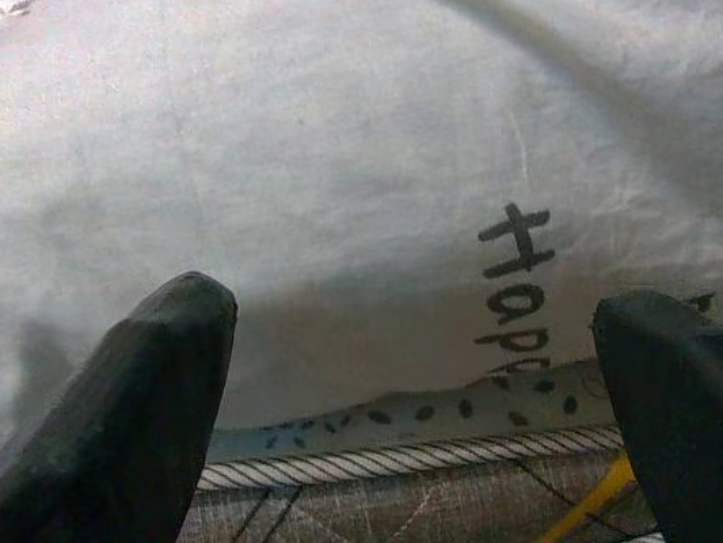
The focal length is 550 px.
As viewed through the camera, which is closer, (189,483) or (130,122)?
(189,483)

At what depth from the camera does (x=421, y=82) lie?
4.58 inches

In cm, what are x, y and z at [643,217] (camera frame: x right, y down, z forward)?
(6.3, -1.2, 12.3)

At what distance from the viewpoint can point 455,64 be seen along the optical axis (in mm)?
116

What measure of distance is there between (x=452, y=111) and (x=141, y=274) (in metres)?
0.08

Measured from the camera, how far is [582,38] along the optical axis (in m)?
0.11

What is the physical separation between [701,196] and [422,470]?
0.12 metres

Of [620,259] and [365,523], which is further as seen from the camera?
[365,523]

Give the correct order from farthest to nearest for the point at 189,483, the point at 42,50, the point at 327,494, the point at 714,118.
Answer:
the point at 327,494 > the point at 42,50 > the point at 714,118 > the point at 189,483

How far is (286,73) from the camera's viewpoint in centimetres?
12.0

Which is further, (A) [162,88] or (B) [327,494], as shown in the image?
(B) [327,494]

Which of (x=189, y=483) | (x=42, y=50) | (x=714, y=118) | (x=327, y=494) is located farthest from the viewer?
(x=327, y=494)

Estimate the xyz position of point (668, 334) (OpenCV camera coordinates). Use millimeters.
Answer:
(43, 9, 78)

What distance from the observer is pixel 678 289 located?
0.13 m

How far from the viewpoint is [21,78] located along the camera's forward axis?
13.7cm

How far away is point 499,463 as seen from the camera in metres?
0.19

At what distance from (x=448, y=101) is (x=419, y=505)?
0.13 metres

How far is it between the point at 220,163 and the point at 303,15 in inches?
1.45

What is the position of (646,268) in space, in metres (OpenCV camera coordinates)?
(0.067, -0.001, 0.130)

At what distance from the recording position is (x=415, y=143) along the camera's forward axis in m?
0.12

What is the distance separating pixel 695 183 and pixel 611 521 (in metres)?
0.15

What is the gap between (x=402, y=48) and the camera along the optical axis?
0.385 feet

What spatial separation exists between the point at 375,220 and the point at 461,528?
4.97 inches
